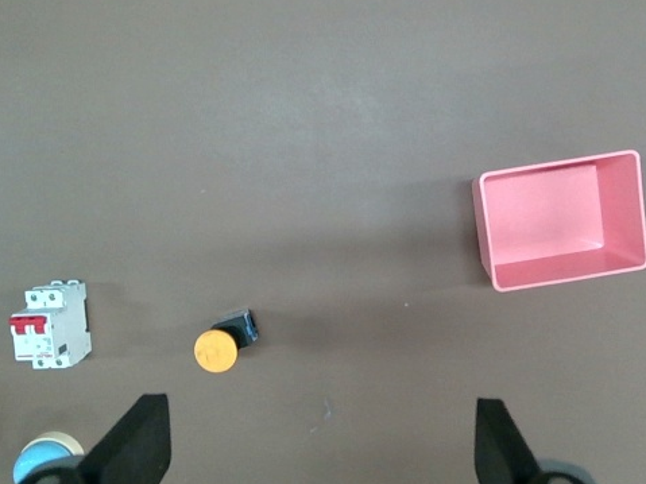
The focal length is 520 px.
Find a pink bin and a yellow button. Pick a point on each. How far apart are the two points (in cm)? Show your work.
Pink bin: at (557, 220), depth ≈ 53.4 cm
Yellow button: at (216, 351), depth ≈ 46.4 cm
Gap in the image plane ≈ 35.0 cm
Depth gap = 53.4 - 46.4 = 7.0 cm
Straight-line distance = sqrt(gap in the image plane^2 + depth gap^2) = sqrt(35.0^2 + 7.0^2) = 35.7 cm
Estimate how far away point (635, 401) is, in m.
0.56
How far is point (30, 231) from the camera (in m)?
0.53
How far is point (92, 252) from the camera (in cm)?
53.4
